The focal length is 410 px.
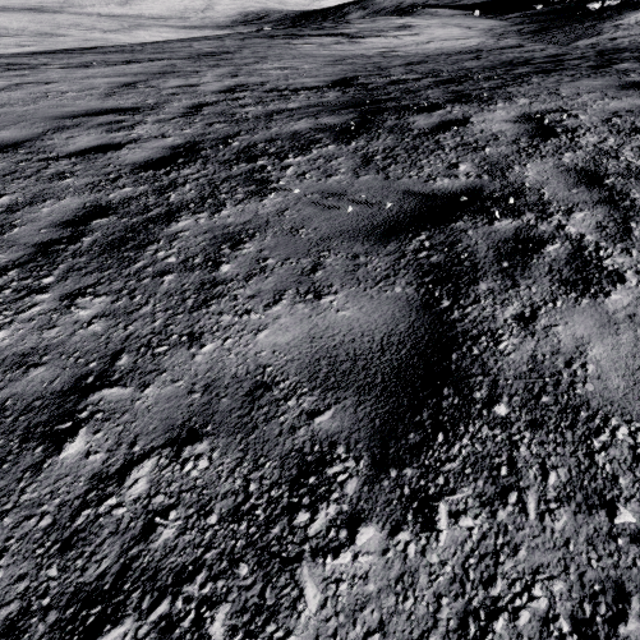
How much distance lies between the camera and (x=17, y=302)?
257 centimetres

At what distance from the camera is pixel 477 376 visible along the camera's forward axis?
174 centimetres

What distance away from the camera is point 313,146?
179 inches

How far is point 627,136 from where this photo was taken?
4033 mm

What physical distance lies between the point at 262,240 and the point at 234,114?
4264mm

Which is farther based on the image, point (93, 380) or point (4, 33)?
point (4, 33)

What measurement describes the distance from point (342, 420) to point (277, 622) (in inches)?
27.2

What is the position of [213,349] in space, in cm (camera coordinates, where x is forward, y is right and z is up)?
(205, -51, -14)

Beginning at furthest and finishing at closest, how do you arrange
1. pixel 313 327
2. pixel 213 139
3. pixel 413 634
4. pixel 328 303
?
1. pixel 213 139
2. pixel 328 303
3. pixel 313 327
4. pixel 413 634

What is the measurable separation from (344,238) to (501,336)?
131 cm

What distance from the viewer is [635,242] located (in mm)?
2439

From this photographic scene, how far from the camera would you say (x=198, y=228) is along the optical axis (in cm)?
317

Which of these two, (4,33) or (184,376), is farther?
(4,33)

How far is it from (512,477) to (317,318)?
1.18m

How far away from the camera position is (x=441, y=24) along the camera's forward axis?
24089 mm

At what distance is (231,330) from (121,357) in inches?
21.0

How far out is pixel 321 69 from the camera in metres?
10.2

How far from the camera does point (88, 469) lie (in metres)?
1.60

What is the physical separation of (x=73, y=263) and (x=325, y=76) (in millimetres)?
8117

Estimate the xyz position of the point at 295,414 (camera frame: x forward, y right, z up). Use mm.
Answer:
(1689, -94, -388)

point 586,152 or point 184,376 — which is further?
point 586,152

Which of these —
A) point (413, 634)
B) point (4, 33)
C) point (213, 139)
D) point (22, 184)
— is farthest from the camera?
point (4, 33)

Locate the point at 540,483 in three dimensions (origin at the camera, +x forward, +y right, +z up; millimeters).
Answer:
(1343, 761, -562)
